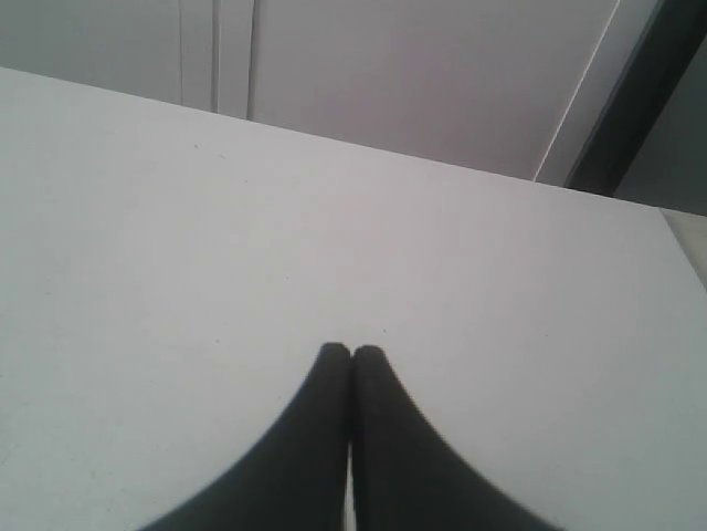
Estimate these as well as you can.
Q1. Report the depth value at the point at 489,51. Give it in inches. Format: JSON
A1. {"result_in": 24}

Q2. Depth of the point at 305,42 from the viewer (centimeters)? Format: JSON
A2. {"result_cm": 62}

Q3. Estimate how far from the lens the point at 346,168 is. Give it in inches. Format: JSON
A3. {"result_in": 20}

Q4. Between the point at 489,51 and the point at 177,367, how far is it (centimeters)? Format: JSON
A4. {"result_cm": 48}

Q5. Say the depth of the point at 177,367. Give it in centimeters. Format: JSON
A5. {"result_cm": 30}

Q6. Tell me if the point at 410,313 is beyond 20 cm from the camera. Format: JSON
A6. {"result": true}

